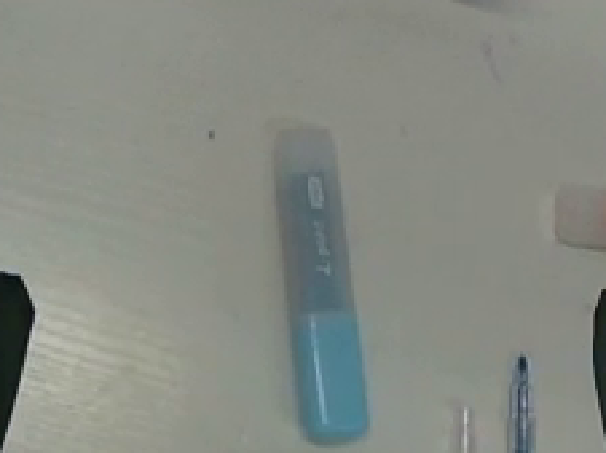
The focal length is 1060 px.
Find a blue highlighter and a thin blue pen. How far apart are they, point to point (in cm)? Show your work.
Blue highlighter: pixel (307, 167), depth ≈ 40.5 cm
Thin blue pen: pixel (521, 427), depth ≈ 40.7 cm
Gap in the image plane ≈ 13.0 cm
Depth gap = 40.7 - 40.5 = 0.2 cm
Total distance = √(gap in the image plane² + depth gap²) = √(13.0² + 0.2²) = 13.0 cm
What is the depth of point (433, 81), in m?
0.438
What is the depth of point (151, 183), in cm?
39.7
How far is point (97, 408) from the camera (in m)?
0.371
